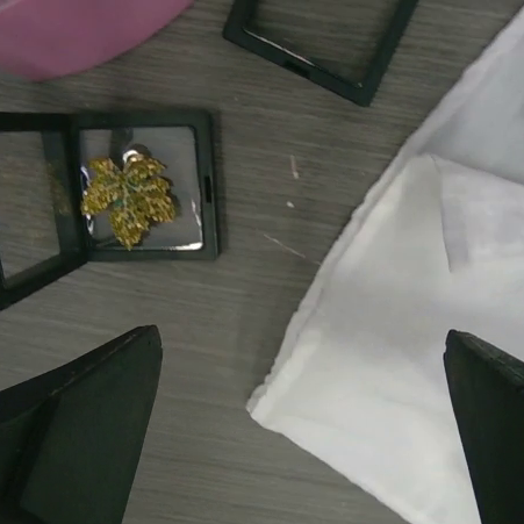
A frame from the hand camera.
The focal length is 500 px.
Measured sideways from the fingers, the position of the gold leaf-shaped ornament at pixel column 128, row 200 is 80 mm to the left.
The forward distance from the fingertips along the approach axis to the gold leaf-shaped ornament at pixel column 128, row 200 is 95 mm.
The gripper's remaining advance to be level with the open black-framed box at pixel column 67, row 120 is 118 mm.
The sideways correction needed to align the end effector with the open black-framed box at pixel column 67, row 120 is 106 mm to the left.
